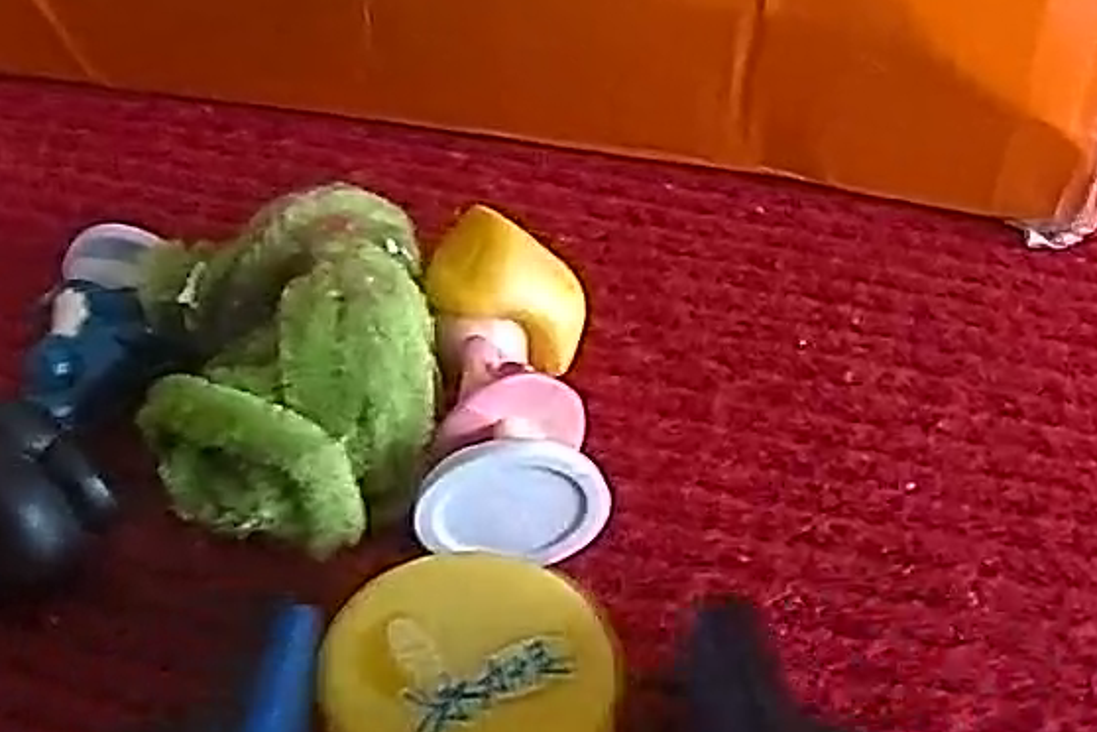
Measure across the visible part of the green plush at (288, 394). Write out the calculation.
True span ≈ 3.8 cm
Opposite edges: (288, 197), (288, 540)
Span in the image = 540 - 197 = 343 px
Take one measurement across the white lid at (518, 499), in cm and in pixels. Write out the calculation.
True span ≈ 2.1 cm
Opposite edges: (421, 490), (611, 509)
Span in the image = √((611 - 421)² + (509 - 490)²) = 191 px
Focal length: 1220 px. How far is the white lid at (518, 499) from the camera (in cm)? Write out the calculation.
Distance = focal length × true span / span in the image = 1220 × 2.1 / 191 = 13.4 cm
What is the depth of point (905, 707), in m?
0.120
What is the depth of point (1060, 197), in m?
0.174
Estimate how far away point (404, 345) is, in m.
0.130
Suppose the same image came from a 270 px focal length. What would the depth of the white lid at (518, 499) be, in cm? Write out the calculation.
Distance = focal length × true span / span in the image = 270 × 2.1 / 191 = 3.0 cm
